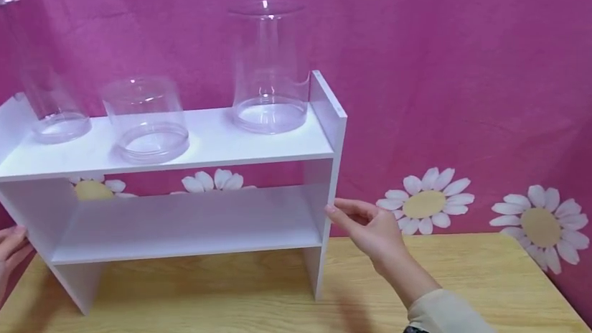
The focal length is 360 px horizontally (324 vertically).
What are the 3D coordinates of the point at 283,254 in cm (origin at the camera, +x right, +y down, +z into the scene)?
(-2.6, 19.5, 71.2)

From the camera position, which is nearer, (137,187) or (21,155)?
(21,155)

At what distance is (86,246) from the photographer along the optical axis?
0.499 m

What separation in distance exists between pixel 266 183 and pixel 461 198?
14.59 inches

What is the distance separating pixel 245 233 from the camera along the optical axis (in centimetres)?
54.8

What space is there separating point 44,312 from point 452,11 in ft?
2.710

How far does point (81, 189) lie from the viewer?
0.593 m

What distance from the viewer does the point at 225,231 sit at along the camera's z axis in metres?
0.548

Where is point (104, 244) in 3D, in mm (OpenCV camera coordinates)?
(-291, 131, 506)

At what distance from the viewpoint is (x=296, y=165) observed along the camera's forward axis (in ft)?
2.157

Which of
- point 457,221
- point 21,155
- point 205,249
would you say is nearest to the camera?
point 21,155

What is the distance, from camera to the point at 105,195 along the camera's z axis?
0.600m

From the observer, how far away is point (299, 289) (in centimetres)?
64.6

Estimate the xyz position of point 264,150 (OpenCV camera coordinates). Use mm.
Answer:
(-38, -21, 432)

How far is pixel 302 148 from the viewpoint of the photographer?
435mm

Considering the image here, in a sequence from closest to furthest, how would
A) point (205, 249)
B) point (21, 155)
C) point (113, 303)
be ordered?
point (21, 155)
point (205, 249)
point (113, 303)

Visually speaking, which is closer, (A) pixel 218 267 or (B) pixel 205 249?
(B) pixel 205 249

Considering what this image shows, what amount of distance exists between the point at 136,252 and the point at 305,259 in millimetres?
333

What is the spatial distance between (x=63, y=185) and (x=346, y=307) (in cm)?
56.4

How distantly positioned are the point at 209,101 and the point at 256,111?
0.099 meters

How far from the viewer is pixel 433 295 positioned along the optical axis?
381mm

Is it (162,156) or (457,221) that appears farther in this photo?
(457,221)

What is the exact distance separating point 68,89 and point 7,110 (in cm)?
7.6
